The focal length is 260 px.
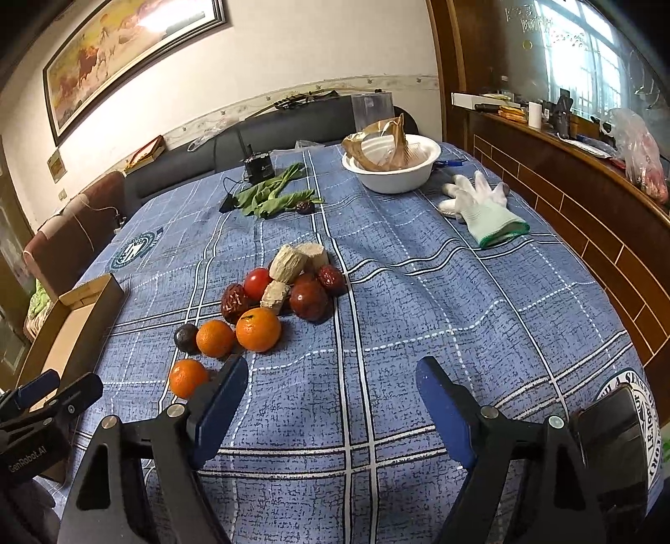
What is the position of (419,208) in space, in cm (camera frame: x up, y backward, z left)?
(9.9, -29.1, -10.9)

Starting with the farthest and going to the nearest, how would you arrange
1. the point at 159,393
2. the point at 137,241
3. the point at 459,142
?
the point at 459,142 → the point at 137,241 → the point at 159,393

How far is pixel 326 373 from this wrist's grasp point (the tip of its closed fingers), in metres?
0.04

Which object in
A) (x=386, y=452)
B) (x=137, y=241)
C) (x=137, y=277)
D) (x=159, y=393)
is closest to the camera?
(x=386, y=452)

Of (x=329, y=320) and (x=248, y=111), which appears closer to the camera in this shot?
(x=329, y=320)

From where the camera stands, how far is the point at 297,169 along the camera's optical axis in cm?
45.0

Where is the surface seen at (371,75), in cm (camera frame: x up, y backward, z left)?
(120.6, -106.9, -22.7)

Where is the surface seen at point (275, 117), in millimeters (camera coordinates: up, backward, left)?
(898, -1107, 291)

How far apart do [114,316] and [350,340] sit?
1.056ft

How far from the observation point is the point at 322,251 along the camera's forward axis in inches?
9.57

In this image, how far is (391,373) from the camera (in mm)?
164

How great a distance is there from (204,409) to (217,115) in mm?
1701

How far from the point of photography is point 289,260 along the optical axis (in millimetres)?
213

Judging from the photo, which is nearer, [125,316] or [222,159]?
[125,316]

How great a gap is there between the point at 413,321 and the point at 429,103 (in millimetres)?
1552

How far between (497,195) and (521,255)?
0.10m

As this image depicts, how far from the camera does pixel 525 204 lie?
0.28m

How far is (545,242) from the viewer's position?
8.28 inches

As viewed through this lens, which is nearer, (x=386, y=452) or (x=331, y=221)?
(x=386, y=452)

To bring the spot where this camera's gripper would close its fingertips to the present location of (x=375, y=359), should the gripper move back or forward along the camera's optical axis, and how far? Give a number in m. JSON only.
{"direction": "forward", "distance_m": 0.045}

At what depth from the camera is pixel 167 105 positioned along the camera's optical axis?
3.596ft

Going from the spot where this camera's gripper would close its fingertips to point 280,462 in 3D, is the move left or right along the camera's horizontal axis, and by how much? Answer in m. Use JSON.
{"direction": "left", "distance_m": 0.032}

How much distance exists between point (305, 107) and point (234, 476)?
1448 mm

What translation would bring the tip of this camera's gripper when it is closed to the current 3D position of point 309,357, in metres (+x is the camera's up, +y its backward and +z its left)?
(-0.012, -0.049, 0.016)

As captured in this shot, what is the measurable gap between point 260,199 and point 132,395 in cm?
34.3

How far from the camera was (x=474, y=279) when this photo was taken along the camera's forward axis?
0.19 metres

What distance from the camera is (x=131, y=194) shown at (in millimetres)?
1236
